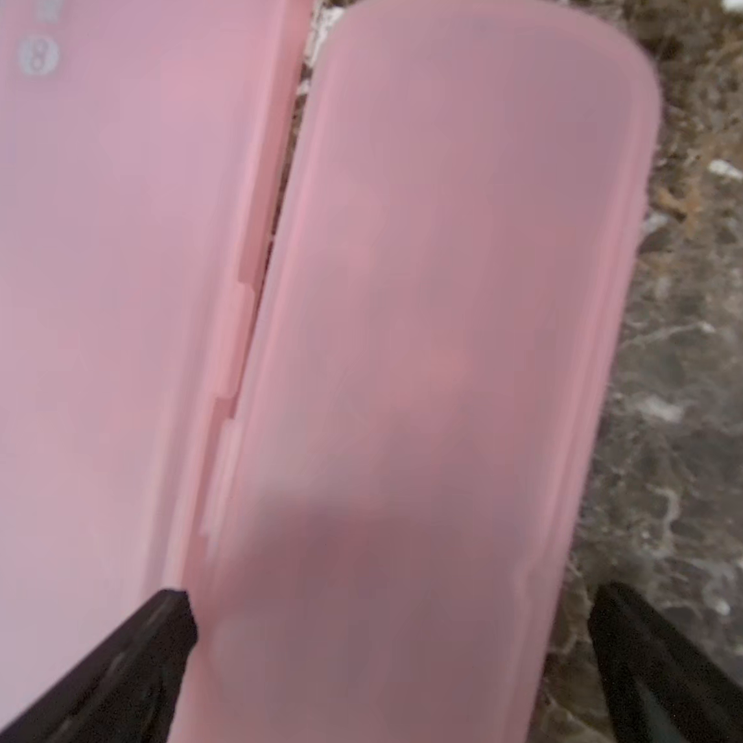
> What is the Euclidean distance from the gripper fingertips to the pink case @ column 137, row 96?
Approximately 12.4cm
